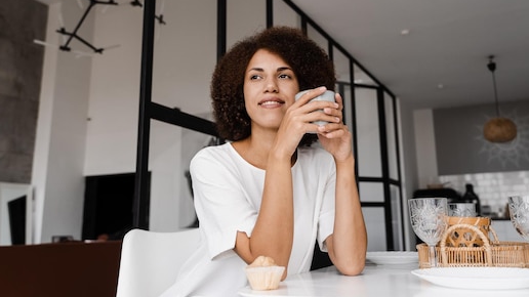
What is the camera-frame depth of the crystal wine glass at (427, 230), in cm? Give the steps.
Edge pixels: (431, 197), (431, 267)
Real span across the view ~ 15.8 cm
Span in the image = 267 - 197 = 70 px
Focal length ~ 500 px
Distance from the camera = focal length * real span / span in the image = 500 * 15.8 / 70 = 112.9 cm
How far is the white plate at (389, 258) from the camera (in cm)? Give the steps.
Edge pixels: (366, 258), (418, 258)
Real span across the view ~ 14.9 cm
Span in the image = 418 - 366 = 52 px
Distance from the camera = focal length * real span / span in the image = 500 * 14.9 / 52 = 143.3 cm
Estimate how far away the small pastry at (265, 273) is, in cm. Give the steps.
Edge pixels: (245, 272), (284, 272)
Real span across the view ~ 6.5 cm
Span in the image = 284 - 245 = 39 px
Distance from the camera = focal length * real span / span in the image = 500 * 6.5 / 39 = 83.3 cm
